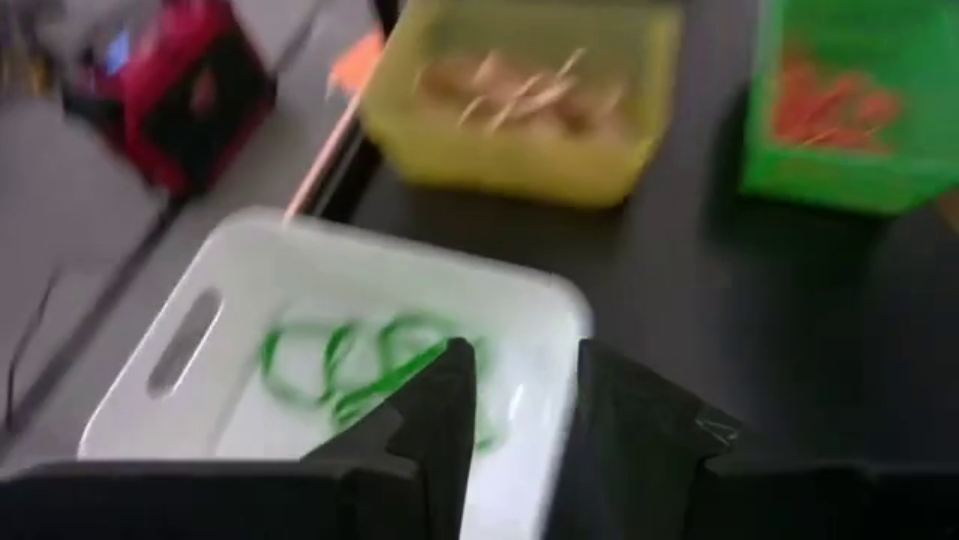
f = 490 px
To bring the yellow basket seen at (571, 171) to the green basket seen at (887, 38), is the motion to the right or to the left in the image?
Right.
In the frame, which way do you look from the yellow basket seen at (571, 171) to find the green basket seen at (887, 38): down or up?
Up.
